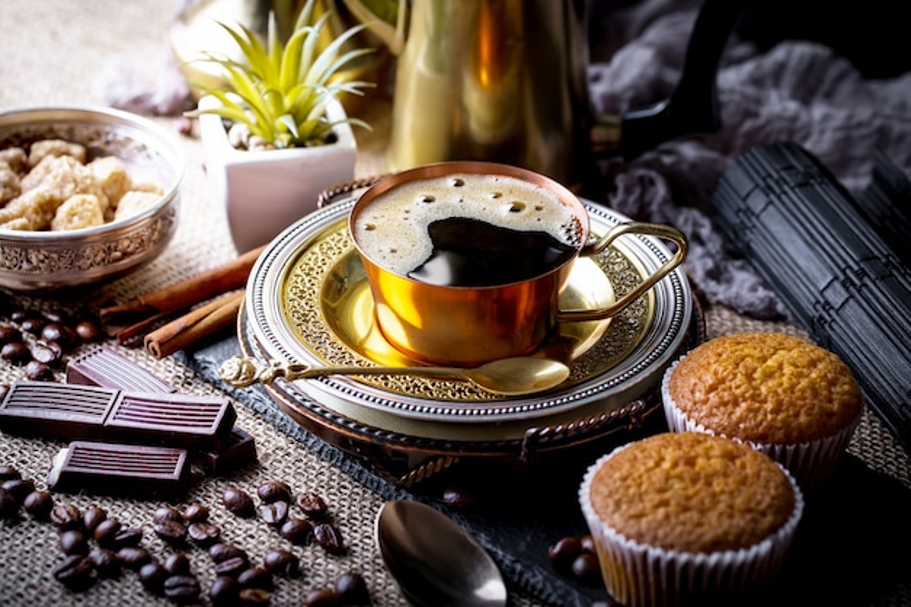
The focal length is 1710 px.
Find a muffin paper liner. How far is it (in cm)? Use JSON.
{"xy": [786, 454], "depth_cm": 54.4}
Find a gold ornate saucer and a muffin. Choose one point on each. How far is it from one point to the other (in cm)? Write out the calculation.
Gold ornate saucer: pixel (347, 334), depth ≈ 59.9 cm
Muffin: pixel (767, 399), depth ≈ 54.6 cm
Gap in the image plane ≈ 13.9 cm
Depth gap = 59.9 - 54.6 = 5.3 cm
Distance = √(gap in the image plane² + depth gap²) = √(13.9² + 5.3²) = 14.9 cm
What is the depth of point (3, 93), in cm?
79.6
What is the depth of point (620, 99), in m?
0.805
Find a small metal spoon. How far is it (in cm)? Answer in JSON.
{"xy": [480, 377], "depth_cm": 56.5}
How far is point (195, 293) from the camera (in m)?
0.660
